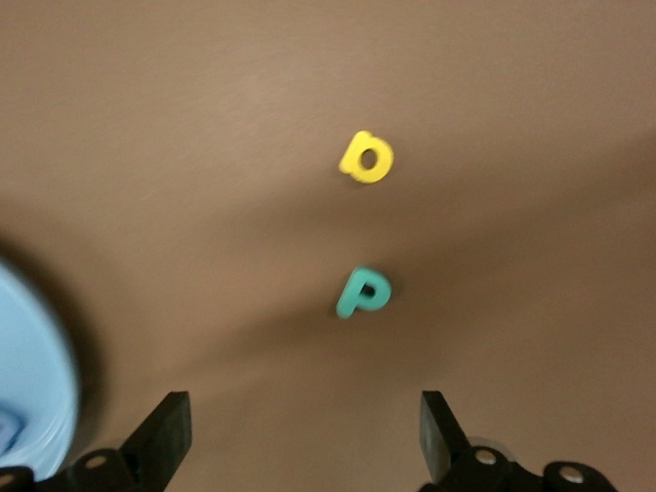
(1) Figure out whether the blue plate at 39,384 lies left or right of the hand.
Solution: left
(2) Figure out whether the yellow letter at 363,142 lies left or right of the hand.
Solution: right
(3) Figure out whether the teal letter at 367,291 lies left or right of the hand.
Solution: right
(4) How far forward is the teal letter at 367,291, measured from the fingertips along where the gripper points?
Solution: 7.8 centimetres
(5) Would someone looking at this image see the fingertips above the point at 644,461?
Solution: yes
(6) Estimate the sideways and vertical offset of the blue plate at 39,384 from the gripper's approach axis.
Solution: left: 16.8 centimetres and down: 2.7 centimetres
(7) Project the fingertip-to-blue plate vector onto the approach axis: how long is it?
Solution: 7.4 centimetres
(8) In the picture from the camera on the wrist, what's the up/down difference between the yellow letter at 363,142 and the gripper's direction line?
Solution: up: 11.5 centimetres
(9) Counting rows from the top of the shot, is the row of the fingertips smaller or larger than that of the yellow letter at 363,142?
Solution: larger
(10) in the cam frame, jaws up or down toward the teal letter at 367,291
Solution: up
